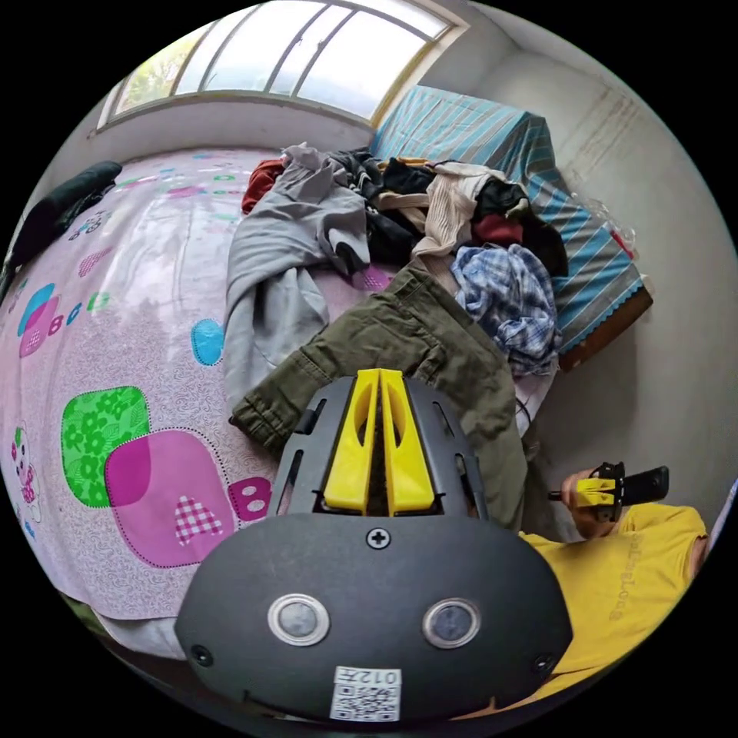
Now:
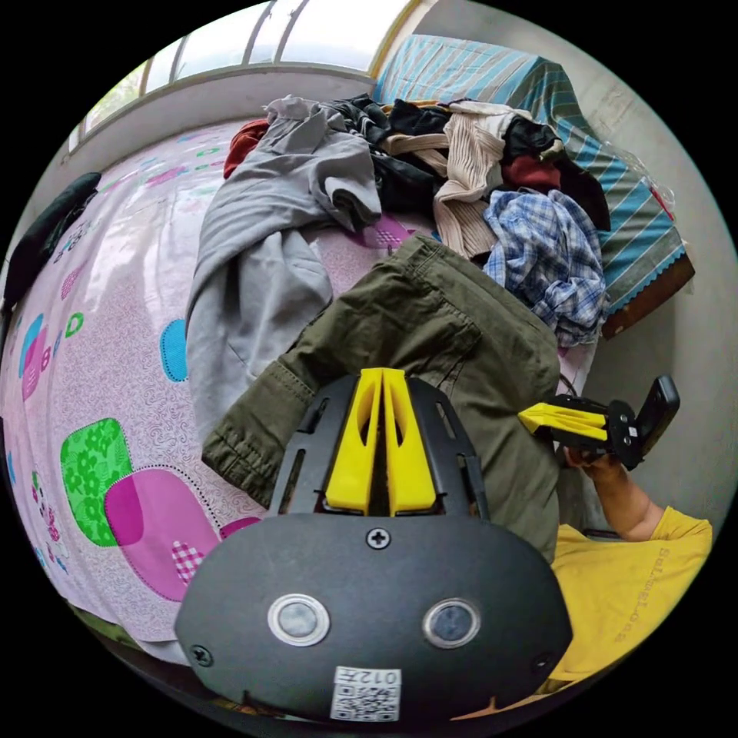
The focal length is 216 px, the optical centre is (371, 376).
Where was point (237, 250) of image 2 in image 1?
[266, 276]
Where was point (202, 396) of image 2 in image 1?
[238, 370]
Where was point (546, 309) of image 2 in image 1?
[499, 342]
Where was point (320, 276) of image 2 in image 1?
[322, 305]
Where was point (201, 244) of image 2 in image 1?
[232, 264]
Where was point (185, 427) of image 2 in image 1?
[209, 400]
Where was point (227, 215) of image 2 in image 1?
[255, 246]
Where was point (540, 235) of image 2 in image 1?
[495, 284]
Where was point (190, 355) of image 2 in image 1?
[229, 342]
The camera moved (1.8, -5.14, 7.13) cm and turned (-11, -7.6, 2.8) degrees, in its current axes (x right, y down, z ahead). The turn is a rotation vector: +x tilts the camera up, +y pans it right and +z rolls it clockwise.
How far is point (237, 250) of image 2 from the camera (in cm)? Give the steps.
Match in image 1: (266, 276)
Lens distortion: too large to triangulate
Depth ≈ 17.5 cm
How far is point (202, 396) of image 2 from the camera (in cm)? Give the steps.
Match in image 1: (238, 370)
Lens distortion: too large to triangulate
Depth ≈ 13.6 cm
